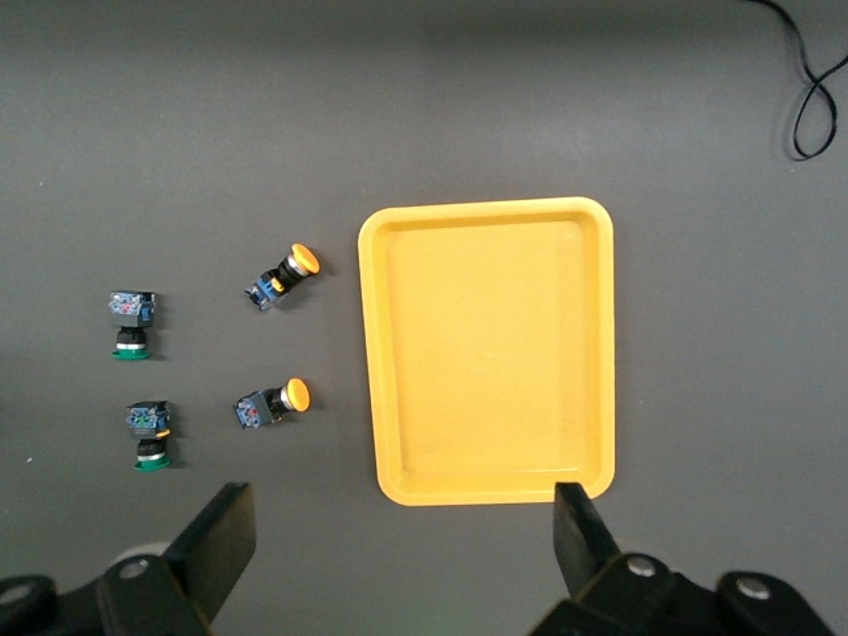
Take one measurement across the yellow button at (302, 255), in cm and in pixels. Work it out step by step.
True size: about 3.8 cm
Opposite edges: (293, 246), (318, 271)
Size in pixels = sqrt((318 - 293)^2 + (271 - 246)^2) = 35 px
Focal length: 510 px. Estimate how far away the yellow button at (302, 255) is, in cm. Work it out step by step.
Distance = focal length * true size / size in pixels = 510 * 3.8 / 35 = 55.4 cm
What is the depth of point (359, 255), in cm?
54.2
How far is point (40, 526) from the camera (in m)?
0.65
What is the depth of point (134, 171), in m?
0.57
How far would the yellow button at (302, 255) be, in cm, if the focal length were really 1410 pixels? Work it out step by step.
Distance = focal length * true size / size in pixels = 1410 * 3.8 / 35 = 153.1 cm
